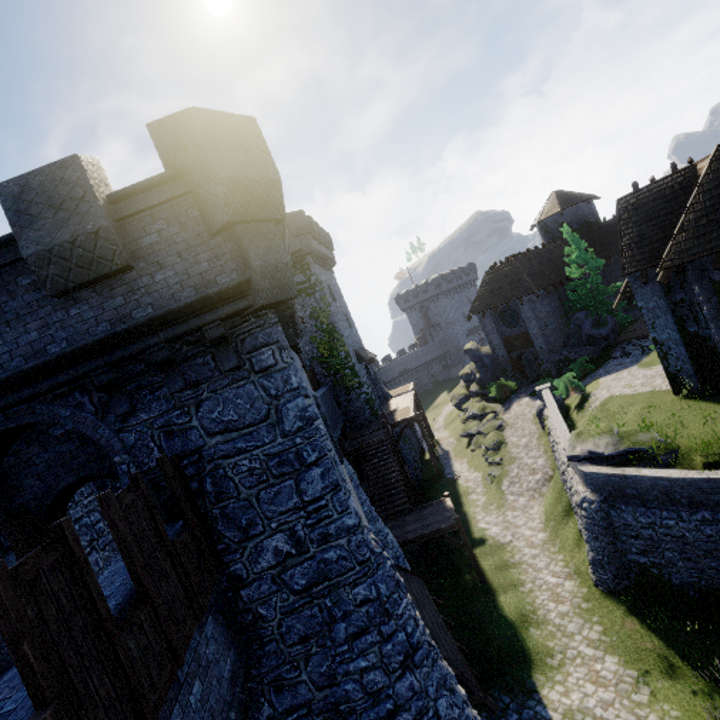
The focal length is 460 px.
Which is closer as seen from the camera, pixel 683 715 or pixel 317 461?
pixel 317 461

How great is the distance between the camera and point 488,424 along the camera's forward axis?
36630mm

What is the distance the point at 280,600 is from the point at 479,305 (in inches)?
1464

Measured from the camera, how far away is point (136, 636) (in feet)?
14.9

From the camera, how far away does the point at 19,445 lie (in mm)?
8426

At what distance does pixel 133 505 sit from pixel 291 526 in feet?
10.4

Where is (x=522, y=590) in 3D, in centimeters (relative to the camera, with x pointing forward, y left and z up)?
(1972, -681, -979)

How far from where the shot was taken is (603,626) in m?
16.4

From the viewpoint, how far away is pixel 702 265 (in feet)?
54.6

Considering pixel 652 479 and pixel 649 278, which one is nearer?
pixel 652 479

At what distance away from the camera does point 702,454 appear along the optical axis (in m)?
16.0

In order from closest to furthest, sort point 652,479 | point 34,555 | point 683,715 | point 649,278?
point 34,555
point 683,715
point 652,479
point 649,278

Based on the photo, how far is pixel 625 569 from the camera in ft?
55.8

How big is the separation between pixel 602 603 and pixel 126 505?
1803cm

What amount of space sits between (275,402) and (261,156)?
14.0ft

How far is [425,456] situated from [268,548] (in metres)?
35.1

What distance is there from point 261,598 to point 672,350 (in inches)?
803

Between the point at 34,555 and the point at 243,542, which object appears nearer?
the point at 34,555

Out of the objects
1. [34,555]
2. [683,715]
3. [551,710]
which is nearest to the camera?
[34,555]

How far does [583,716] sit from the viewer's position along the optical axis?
539 inches

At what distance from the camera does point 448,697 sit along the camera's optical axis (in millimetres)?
8376

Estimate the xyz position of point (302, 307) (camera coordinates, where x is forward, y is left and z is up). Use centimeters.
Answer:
(3539, 454, 409)

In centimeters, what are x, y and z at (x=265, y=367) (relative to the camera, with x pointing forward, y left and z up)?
(801, 169, -13)
